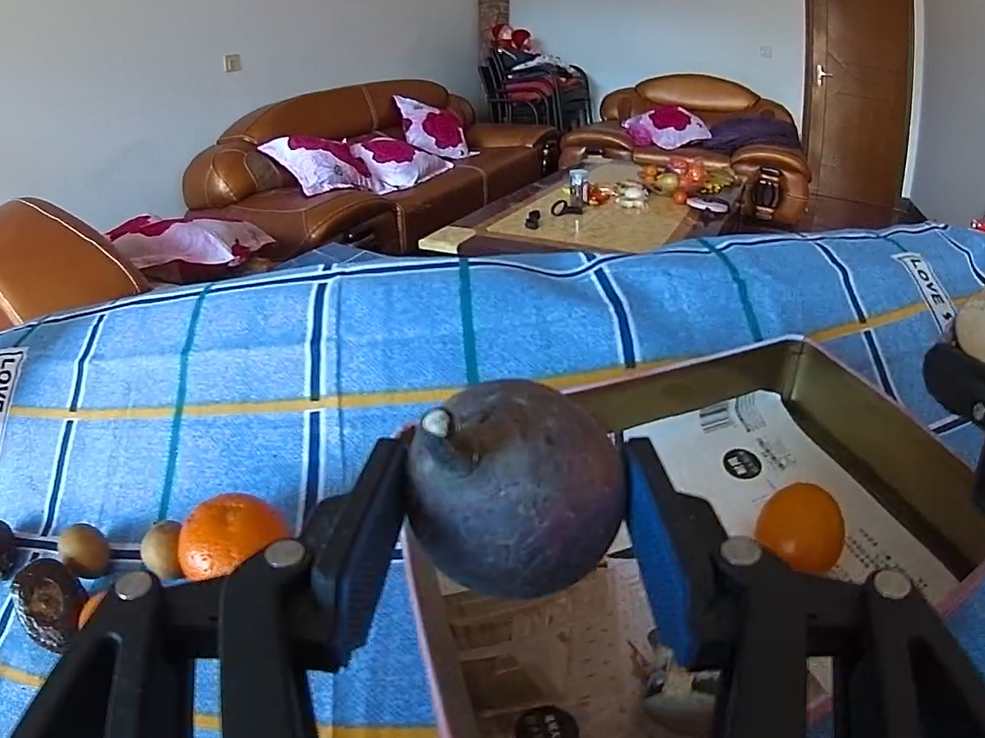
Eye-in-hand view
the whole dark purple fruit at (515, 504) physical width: 4.2 cm
